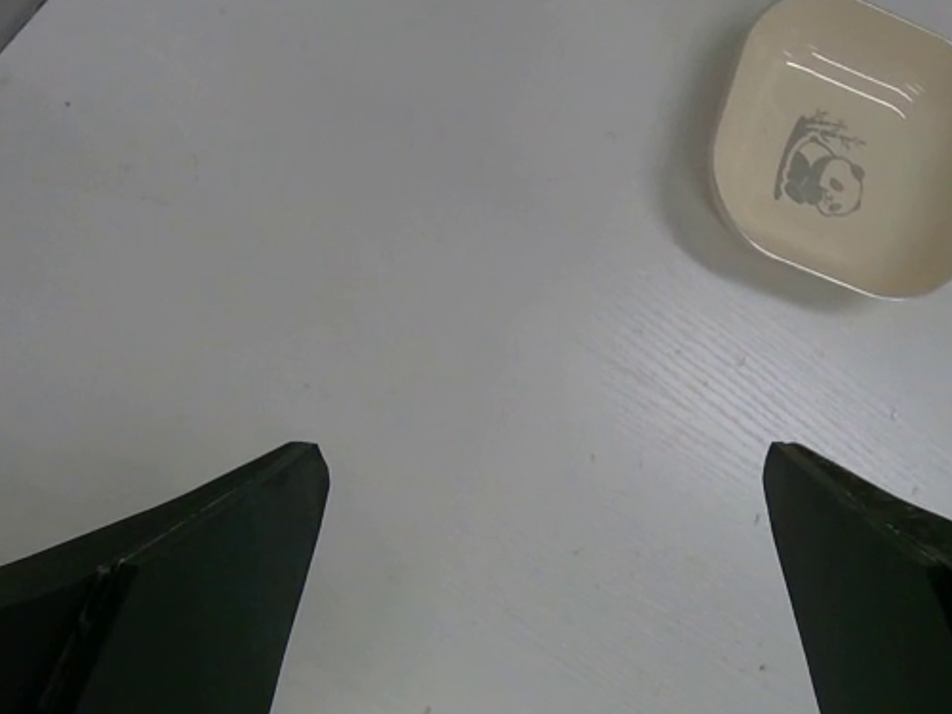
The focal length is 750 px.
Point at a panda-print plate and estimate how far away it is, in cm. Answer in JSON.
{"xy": [855, 147], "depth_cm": 39.5}
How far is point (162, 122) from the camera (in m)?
0.34
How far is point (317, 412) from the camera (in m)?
0.34
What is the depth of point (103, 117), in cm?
33.7
